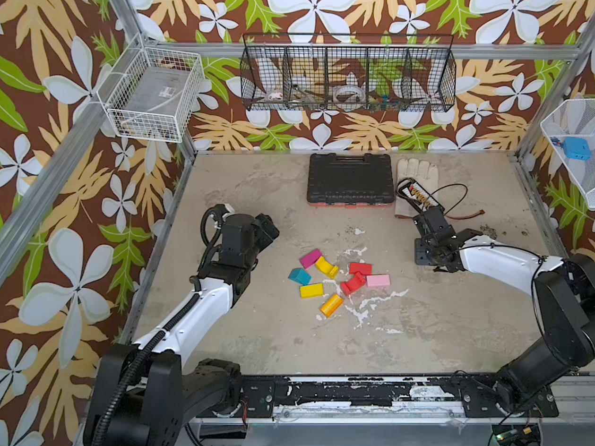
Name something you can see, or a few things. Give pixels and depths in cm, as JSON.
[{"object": "red rectangular wood block", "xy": [354, 267], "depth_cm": 95.4}, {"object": "pink wood block", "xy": [372, 280], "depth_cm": 92.1}, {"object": "red arch wood block", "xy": [347, 288], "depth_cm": 89.4}, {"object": "teal wood block", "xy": [298, 275], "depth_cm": 91.3}, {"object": "orange cylinder wood block", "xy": [330, 307], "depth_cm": 87.7}, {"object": "black base mounting rail", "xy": [263, 394], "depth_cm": 75.8}]
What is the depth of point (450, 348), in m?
0.828
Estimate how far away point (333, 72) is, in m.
0.981
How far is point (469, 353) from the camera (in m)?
0.823
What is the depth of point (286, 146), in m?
1.256
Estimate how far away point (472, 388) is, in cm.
76.5
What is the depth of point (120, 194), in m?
0.876
